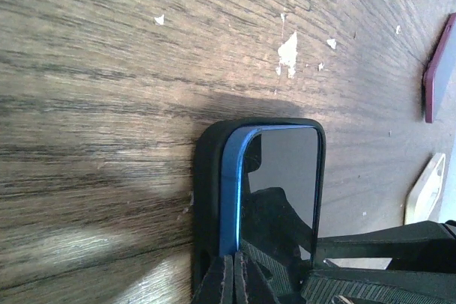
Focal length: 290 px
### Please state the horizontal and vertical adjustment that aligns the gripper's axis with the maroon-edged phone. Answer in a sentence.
The sideways and vertical offset from the gripper's axis to the maroon-edged phone is 23.6 cm to the right and 3.7 cm up.

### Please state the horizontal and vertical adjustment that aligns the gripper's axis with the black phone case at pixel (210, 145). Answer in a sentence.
The sideways and vertical offset from the gripper's axis to the black phone case is 0.8 cm to the left and 3.8 cm up.

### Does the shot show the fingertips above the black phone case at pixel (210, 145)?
No.

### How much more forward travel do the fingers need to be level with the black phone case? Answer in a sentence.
To be level with the black phone case, the gripper must still advance 1.6 cm.

